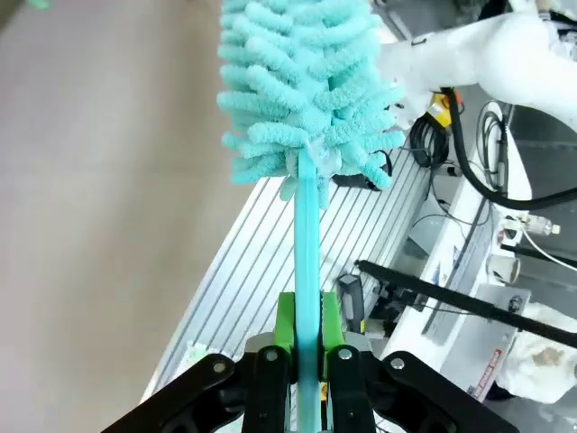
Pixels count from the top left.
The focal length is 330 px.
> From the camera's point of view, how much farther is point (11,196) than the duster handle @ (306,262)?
about 0.145 m
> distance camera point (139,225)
about 0.358 m
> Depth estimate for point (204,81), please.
about 0.367 m
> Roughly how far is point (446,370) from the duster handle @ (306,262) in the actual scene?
about 0.939 m
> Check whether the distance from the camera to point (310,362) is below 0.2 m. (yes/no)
yes
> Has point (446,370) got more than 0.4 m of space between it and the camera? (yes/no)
yes
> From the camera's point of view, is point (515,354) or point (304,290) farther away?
point (515,354)
